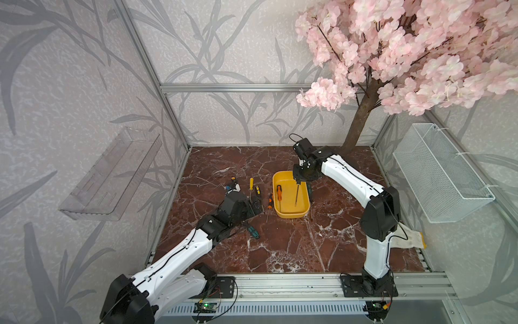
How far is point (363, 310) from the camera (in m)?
0.710
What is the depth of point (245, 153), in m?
1.197
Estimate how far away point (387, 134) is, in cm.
115.7
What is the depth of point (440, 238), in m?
0.801
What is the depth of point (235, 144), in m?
1.264
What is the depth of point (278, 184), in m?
1.037
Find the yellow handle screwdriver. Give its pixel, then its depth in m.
(251, 181), 1.047 m
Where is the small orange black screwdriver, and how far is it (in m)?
(271, 196), 0.985 m
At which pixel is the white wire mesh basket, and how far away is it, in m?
(441, 178), 0.643 m
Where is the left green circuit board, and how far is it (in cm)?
(206, 308), 71.3 cm
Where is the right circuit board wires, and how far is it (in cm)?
(377, 310), 73.0 cm
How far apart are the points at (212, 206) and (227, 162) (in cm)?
28.1
